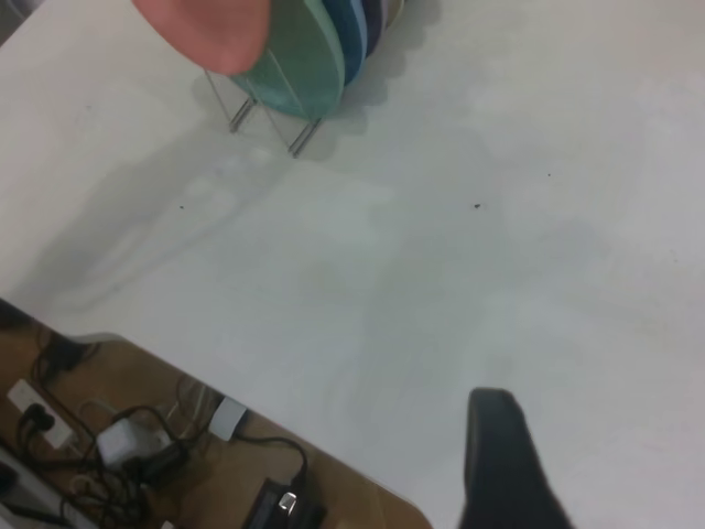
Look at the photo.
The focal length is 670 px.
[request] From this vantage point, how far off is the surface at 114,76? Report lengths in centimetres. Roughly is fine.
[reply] 81 centimetres.
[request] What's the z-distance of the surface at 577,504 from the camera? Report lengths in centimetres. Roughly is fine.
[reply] Roughly 45 centimetres from the viewpoint.
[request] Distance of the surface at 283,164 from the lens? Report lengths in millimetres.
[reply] Somewhere near 670 millimetres.
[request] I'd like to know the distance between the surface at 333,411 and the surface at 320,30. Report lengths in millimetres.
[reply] About 311 millimetres.
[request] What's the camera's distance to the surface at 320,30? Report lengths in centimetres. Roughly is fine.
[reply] Roughly 55 centimetres.
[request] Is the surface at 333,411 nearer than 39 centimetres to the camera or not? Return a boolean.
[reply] False
